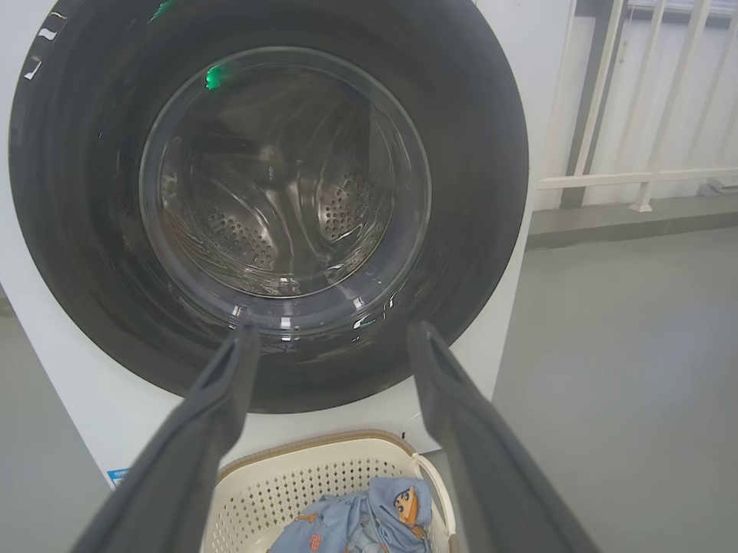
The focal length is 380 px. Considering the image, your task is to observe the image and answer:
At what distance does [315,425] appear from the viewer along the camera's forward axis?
0.538 meters

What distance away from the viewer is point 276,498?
0.535 meters

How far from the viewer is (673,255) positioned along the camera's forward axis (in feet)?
4.565

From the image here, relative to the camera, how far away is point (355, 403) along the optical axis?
1.784 ft

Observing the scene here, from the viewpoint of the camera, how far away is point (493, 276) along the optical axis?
1.445 feet

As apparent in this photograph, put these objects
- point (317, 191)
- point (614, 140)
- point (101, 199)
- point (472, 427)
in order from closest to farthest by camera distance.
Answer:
1. point (472, 427)
2. point (101, 199)
3. point (317, 191)
4. point (614, 140)

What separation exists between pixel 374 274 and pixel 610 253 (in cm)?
127.6

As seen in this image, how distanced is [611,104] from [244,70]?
143.4cm

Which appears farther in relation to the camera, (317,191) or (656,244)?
(656,244)

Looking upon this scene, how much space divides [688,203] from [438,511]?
67.30 inches

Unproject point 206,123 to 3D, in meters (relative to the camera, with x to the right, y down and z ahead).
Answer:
(-0.158, -0.149, 0.354)

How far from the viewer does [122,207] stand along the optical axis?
0.341m

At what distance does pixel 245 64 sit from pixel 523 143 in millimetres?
267

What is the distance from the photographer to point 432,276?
1.455 feet

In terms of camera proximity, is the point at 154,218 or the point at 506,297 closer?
the point at 154,218

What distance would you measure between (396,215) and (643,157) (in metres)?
1.445

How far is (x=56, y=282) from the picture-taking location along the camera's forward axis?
33.0cm

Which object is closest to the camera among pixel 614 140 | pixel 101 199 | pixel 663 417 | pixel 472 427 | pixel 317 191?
pixel 472 427

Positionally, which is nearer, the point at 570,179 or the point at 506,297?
the point at 506,297

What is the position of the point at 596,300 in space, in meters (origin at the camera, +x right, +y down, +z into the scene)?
(0.649, 0.069, 1.127)

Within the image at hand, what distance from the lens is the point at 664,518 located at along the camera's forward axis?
577 mm

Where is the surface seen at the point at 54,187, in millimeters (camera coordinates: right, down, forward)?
(-269, -76, 300)

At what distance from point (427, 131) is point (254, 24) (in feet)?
0.591
